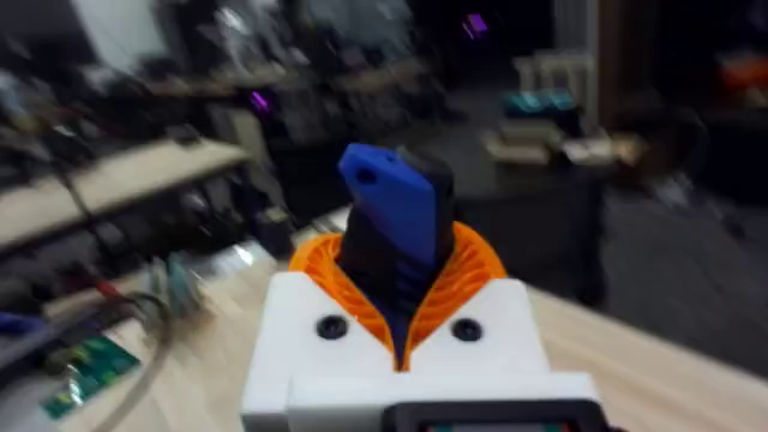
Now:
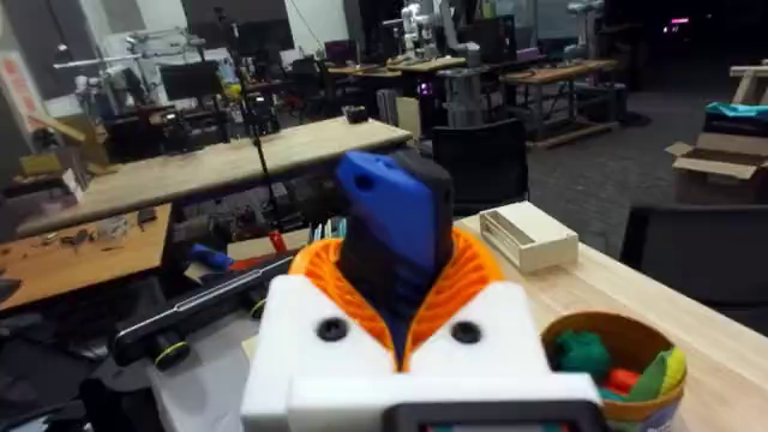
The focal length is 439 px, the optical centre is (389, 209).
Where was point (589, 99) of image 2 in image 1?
[414, 100]
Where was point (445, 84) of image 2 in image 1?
[282, 99]
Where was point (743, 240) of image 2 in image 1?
[530, 209]
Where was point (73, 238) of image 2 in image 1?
out of view
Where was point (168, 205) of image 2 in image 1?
out of view
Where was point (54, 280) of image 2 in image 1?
out of view
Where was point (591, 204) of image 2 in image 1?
hidden
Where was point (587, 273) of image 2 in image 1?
hidden
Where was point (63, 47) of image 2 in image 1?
out of view
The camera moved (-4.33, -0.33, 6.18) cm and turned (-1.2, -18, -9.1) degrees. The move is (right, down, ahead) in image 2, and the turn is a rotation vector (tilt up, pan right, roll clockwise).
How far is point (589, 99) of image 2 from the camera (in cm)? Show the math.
In image 1: (414, 100)
Lens distortion: small
Corrected for the turn = (414, 100) rotated by (1.2, 18, 9.1) degrees = (580, 99)
Disparity in x = 580 − 589 = -9 px, too small to triangulate
Depth ≈ 442.2 cm
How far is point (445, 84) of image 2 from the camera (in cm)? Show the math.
In image 1: (282, 99)
Lens distortion: small
Corrected for the turn = (282, 99) rotated by (1.2, 18, 9.1) degrees = (440, 87)
Disparity in x = 440 − 445 = -5 px, too small to triangulate
Depth ≈ 403.0 cm
